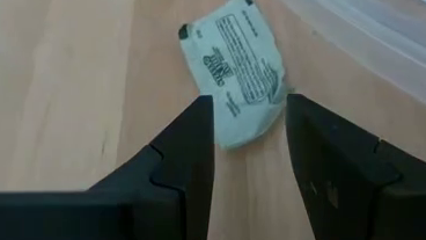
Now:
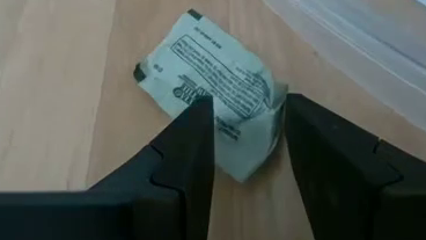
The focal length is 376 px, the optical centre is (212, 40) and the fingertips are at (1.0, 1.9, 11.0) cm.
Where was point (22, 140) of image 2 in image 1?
[58, 119]
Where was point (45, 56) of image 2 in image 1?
[73, 43]
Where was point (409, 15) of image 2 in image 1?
out of view
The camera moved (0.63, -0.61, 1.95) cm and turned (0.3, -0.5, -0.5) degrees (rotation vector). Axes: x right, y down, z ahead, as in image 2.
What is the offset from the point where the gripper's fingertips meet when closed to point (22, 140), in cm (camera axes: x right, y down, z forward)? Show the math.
Match in image 1: (58, 119)
Lens distortion: small
Without the rotation = (58, 119) rotated by (-0.3, 0.5, 0.5) degrees = (61, 119)
Disparity in x = 61 - 22 = 39 px
Pixels from centre = 61 - 212 = -151 px
Depth = (focal length * move right - pixels from centre * move ahead) / disparity = (376 * 0.63 - (-151) * 1.95) / 39 = (236.88 - (-294.45)) / 39 = 531.33 / 39 = 13.6 cm
Right of the camera = (x - centre x) * depth / focal length = (22 - 212) * 13.6 / 376 = -6.9 cm
Down from the camera = (y - centre y) * depth / focal length = (140 - 40) * 13.6 / 376 = 3.6 cm
From the fingertips = (right, down, depth) - fingertips = (-6.9, 3.6, 13.6) - (1.0, 1.9, 11.0) = (-7.9, 1.7, 2.6) cm
Would the fingertips close on that exact spot? no
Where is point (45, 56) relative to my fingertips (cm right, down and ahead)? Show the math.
Match in image 1: (73, 43)
Lens distortion: small
Without the rotation = (73, 43) rotated by (-0.3, 0.5, 0.5) degrees = (77, 44)
Disparity in x = 77 - 45 = 32 px
Pixels from centre = 77 - 212 = -135 px
Depth = (focal length * move right - pixels from centre * move ahead) / disparity = (376 * 0.63 - (-135) * 1.95) / 32 = (236.88 - (-263.25)) / 32 = 500.13 / 32 = 15.6 cm
Right of the camera = (x - centre x) * depth / focal length = (45 - 212) * 15.6 / 376 = -6.9 cm
Down from the camera = (y - centre y) * depth / focal length = (56 - 40) * 15.6 / 376 = 0.7 cm
From the fingertips = (right, down, depth) - fingertips = (-6.9, 0.7, 15.6) - (1.0, 1.9, 11.0) = (-7.9, -1.2, 4.6) cm
Would the fingertips close on that exact spot? no
